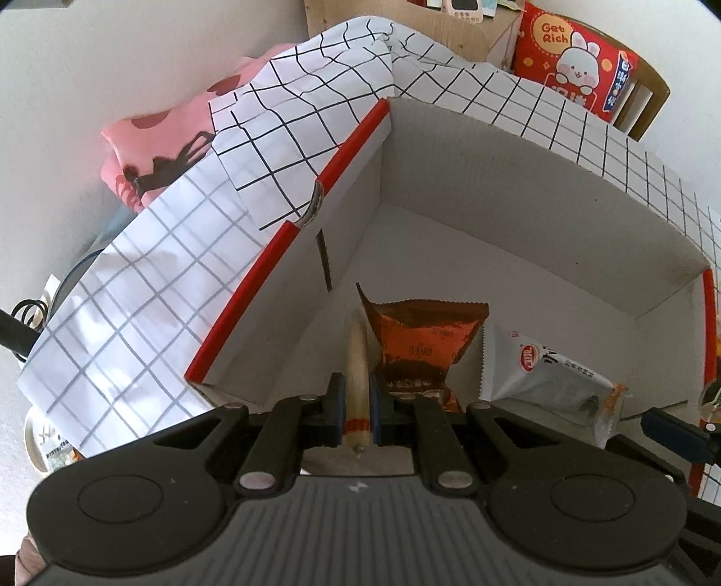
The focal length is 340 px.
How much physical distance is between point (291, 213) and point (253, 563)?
0.912 feet

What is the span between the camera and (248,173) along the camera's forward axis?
0.29m

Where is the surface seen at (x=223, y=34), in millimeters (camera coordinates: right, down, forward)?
(-200, -401, 358)

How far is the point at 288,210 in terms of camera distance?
287 mm

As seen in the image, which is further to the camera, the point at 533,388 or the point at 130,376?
the point at 130,376

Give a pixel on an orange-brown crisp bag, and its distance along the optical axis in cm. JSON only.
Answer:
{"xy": [419, 343], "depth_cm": 17.4}

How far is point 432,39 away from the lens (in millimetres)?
396

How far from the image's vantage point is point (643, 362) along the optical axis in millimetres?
218

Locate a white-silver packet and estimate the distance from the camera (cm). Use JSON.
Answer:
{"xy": [541, 374], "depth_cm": 18.0}

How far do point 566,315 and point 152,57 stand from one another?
1.804ft

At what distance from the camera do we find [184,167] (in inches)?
12.36

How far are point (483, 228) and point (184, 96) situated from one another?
17.45 inches

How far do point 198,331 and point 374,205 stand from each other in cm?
17.1

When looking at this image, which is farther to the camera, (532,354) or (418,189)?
(418,189)

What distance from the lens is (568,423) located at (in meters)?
0.20

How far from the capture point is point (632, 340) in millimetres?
225

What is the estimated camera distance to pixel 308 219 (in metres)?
0.16

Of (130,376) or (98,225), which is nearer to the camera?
(130,376)

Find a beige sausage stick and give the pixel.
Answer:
[358, 356]

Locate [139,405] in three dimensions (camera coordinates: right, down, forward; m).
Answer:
(-0.164, 0.079, 0.207)
